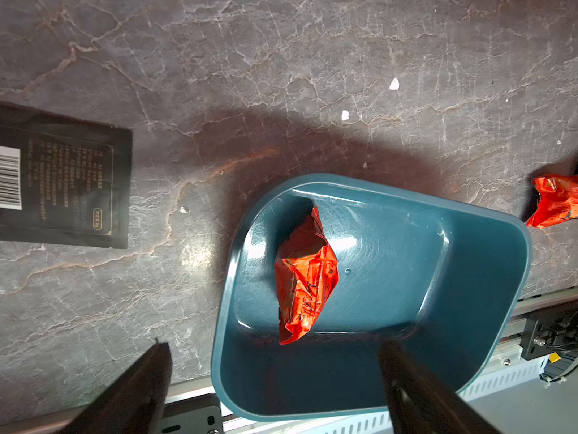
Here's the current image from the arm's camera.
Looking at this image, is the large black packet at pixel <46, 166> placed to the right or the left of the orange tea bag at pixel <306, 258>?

left

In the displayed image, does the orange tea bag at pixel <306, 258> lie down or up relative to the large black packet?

down

